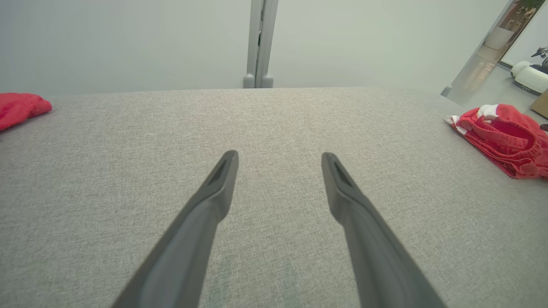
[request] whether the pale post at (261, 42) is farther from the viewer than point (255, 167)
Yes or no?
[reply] yes
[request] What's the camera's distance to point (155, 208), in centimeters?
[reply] approx. 17.5 cm
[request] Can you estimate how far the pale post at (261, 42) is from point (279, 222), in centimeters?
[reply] approx. 61.0 cm
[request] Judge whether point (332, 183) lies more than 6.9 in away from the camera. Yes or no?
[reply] no
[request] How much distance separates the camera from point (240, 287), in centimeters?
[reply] approx. 14.5 cm
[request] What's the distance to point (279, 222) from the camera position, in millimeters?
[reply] approx. 185 mm
